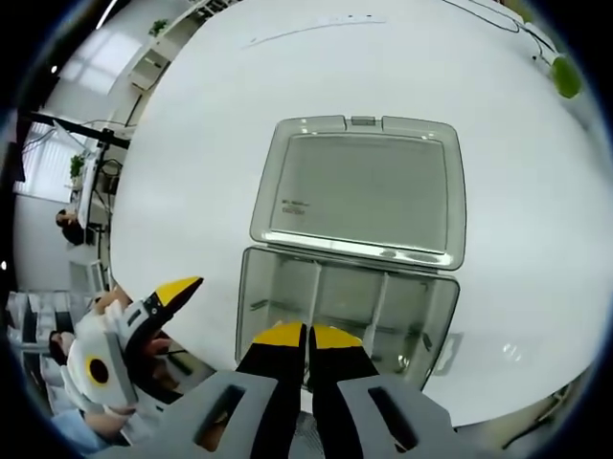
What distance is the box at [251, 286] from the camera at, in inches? 6.5in
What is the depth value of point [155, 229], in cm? 28.7cm
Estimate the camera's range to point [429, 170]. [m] 0.131m
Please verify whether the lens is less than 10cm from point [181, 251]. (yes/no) no
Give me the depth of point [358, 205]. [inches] 5.8in
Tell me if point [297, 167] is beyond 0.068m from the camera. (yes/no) yes
